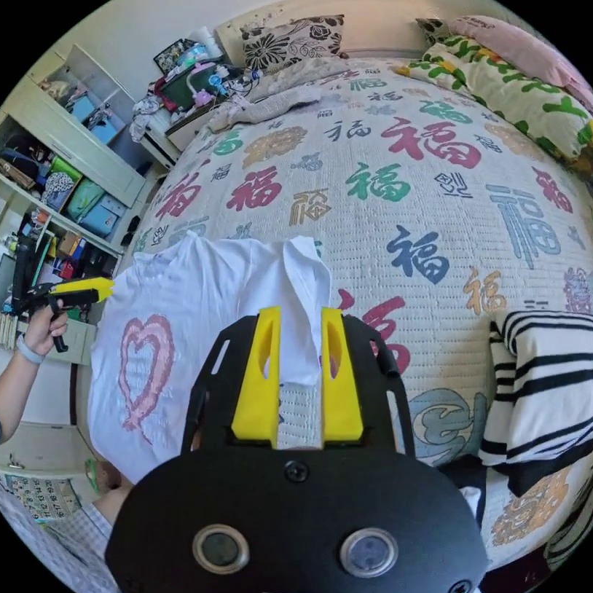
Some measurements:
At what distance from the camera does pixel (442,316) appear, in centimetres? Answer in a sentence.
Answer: From the lens, pixel (442,316) is about 21.3 centimeters away.
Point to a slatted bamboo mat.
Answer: I can't see the slatted bamboo mat here.
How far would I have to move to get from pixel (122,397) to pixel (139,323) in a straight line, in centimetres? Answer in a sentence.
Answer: Measured point to point, pixel (122,397) and pixel (139,323) are 19.4 centimeters apart.
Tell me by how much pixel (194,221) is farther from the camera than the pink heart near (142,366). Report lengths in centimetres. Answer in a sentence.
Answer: The front-to-back separation from the pink heart near (142,366) back to pixel (194,221) is 9.8 centimeters.
